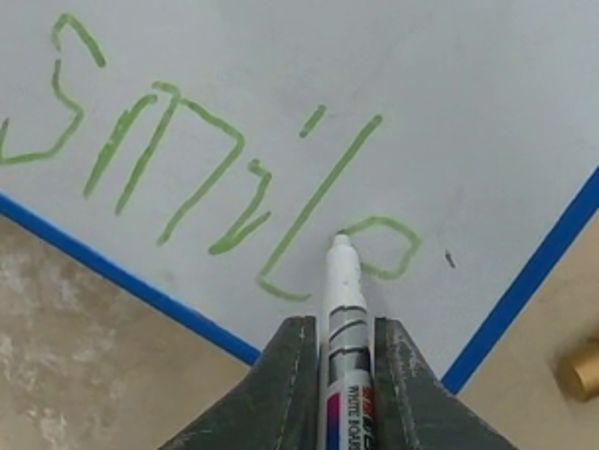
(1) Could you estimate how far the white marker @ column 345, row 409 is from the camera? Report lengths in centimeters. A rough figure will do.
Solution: 12 centimeters.
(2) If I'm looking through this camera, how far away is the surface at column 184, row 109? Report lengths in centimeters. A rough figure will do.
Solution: 19 centimeters.
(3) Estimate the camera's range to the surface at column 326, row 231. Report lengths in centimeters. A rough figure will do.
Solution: 19 centimeters.
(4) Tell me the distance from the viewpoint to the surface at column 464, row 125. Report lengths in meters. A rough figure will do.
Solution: 0.17 meters.
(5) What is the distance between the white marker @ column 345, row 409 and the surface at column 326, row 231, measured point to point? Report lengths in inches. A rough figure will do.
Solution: 3 inches.
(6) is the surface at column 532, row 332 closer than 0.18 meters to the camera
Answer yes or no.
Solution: No.
